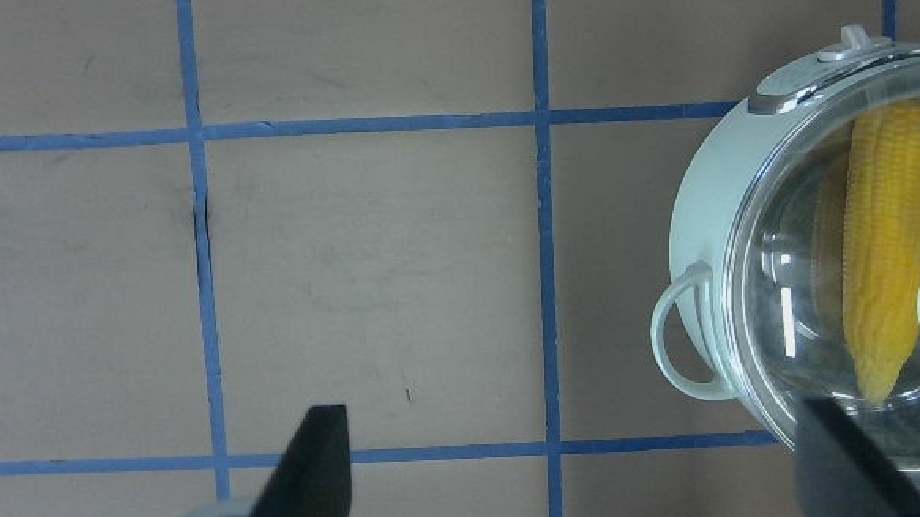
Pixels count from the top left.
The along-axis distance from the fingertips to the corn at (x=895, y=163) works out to 25.8 cm.
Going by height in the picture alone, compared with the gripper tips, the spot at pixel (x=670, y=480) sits lower.
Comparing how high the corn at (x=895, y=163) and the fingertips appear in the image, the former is higher.
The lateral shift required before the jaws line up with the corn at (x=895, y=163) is 20.7 cm to the right.
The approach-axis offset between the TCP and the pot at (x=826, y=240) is 28.9 cm.
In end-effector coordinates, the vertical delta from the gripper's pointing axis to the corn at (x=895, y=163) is 2.7 cm up.
